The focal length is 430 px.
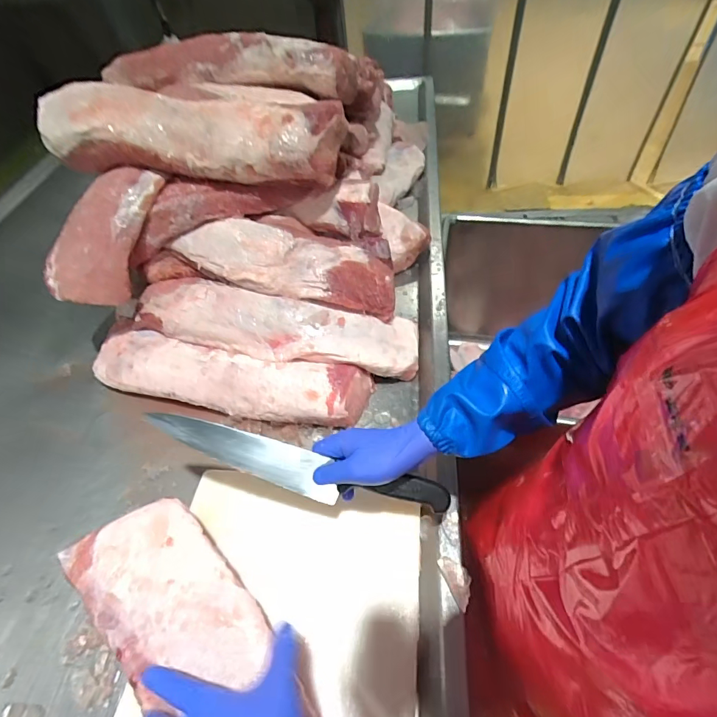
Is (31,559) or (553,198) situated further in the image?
(553,198)

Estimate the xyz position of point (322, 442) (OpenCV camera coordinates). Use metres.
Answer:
(-0.042, 0.098, 0.500)

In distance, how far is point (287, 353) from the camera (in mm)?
656

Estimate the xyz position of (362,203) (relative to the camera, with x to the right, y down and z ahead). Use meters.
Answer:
(0.007, -0.268, 0.744)

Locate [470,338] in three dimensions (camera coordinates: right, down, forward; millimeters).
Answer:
(390, -69, 1501)

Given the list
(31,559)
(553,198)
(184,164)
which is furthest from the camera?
(553,198)

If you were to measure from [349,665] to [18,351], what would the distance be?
0.778 metres

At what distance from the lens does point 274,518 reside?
553mm

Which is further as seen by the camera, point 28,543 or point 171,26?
point 171,26

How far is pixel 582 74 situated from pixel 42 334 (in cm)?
248.2

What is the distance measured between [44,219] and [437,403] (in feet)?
3.758

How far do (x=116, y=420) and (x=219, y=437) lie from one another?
287mm

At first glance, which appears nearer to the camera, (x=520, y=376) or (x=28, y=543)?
(x=520, y=376)

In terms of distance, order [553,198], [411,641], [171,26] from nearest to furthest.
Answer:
[411,641] → [171,26] → [553,198]

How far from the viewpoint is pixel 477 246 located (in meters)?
1.281

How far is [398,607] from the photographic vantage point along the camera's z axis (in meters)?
0.481

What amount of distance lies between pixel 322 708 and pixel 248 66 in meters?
0.941

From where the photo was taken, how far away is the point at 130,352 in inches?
28.16

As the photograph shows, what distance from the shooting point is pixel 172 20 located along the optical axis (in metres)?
1.964

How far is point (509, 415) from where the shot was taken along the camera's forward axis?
0.422 metres

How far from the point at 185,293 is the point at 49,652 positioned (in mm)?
498

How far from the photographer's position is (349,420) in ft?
2.088

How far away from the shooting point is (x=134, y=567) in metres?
0.460
